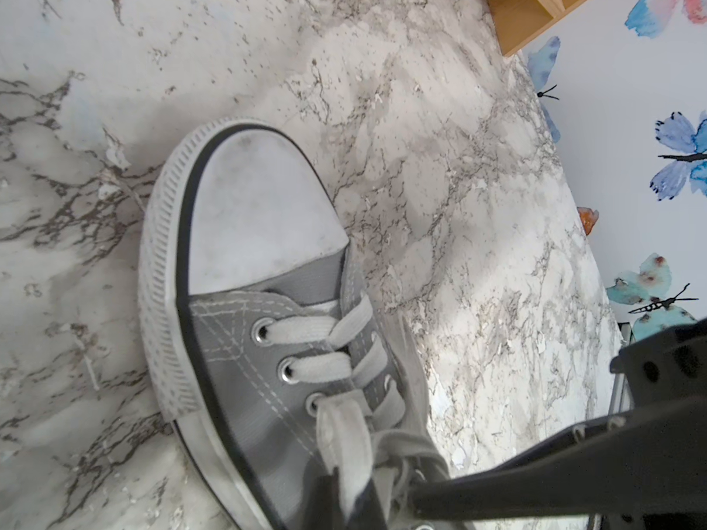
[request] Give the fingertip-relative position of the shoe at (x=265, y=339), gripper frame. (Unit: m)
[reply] 0.024 to the left, 0.011 up, 0.044 forward
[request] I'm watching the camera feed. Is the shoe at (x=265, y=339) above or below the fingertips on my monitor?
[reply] above
